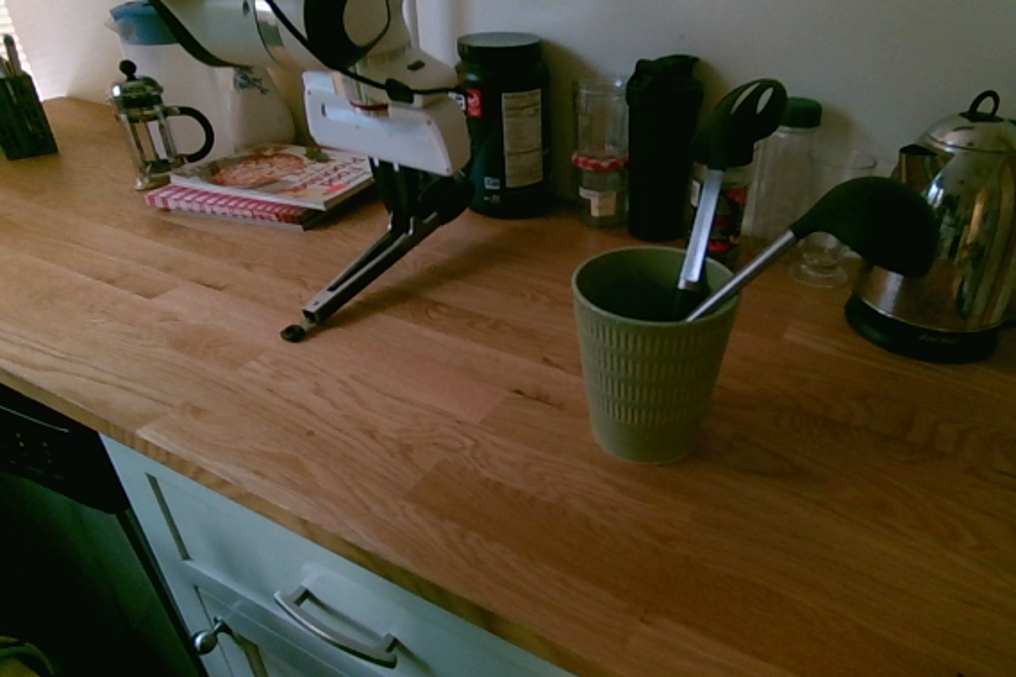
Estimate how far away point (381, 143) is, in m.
0.758
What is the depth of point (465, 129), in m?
0.732
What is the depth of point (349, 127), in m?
0.767
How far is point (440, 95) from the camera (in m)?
0.696
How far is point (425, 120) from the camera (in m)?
0.698
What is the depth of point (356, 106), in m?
0.725
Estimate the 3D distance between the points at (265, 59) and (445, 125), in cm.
17.2
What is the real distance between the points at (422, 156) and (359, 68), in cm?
10.4
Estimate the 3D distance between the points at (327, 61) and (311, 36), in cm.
2.7
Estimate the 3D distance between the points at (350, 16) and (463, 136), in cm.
17.3
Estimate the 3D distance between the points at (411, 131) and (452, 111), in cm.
5.1
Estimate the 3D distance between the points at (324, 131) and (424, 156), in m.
0.140
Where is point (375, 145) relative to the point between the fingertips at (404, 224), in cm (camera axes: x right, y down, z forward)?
-1.2, -7.4, -8.2
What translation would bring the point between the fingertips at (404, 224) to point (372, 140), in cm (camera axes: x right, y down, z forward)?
-1.5, -7.9, -8.4
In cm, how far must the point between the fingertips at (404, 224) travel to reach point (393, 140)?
12.5
